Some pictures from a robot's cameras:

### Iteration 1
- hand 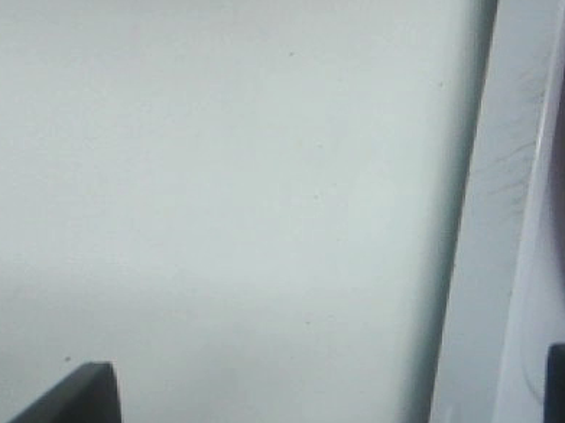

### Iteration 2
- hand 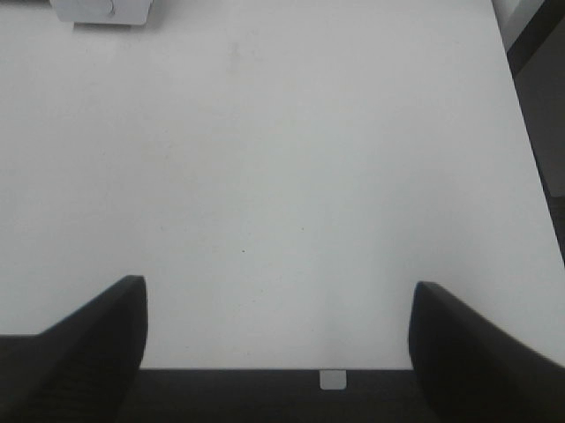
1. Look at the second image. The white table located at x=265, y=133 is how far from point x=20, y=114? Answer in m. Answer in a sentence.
Point x=20, y=114 and the white table located at x=265, y=133 sit about 0.242 m from each other.
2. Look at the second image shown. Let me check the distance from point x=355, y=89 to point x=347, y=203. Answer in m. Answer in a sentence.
Measured in 3D, the distance from point x=355, y=89 to point x=347, y=203 is 0.133 m.
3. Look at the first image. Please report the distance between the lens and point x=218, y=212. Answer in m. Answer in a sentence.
Point x=218, y=212 appears at a camera distance of 0.227 m.
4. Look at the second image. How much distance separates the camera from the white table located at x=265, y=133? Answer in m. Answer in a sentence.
The distance between the camera and the white table located at x=265, y=133 comes out to 0.442 m.
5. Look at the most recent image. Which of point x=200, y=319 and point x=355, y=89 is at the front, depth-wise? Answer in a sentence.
From the camera's viewpoint, the closer of point x=200, y=319 and point x=355, y=89 is point x=200, y=319.
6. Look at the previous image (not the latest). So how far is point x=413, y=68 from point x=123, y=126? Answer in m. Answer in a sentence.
Going straight from point x=413, y=68 to point x=123, y=126 covers 0.114 m.
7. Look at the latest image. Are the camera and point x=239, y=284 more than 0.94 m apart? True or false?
false
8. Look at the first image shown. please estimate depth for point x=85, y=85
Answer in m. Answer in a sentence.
The distance between the camera and point x=85, y=85 comes out to 0.203 m.
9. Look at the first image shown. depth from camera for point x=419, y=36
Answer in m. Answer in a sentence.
Along the camera's viewing axis, point x=419, y=36 is 0.267 m out.
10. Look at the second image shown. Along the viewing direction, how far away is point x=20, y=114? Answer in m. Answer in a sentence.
The depth at point x=20, y=114 is 0.440 m.
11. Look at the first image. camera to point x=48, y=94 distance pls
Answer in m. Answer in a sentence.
Looking through the camera, point x=48, y=94 is about 0.197 m away.
